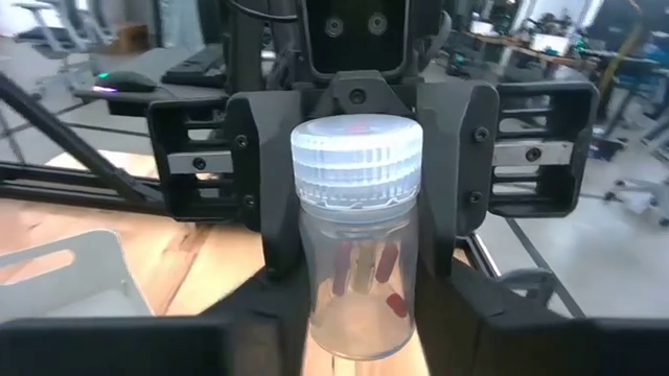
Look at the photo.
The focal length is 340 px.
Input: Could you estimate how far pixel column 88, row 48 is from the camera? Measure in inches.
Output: 121.1 in
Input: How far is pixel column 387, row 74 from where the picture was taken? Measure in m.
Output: 0.143 m
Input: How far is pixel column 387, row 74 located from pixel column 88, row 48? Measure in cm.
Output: 390.9 cm
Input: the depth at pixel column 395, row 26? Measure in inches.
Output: 5.4 in
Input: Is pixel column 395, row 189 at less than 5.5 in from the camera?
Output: Yes
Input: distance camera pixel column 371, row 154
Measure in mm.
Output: 72 mm
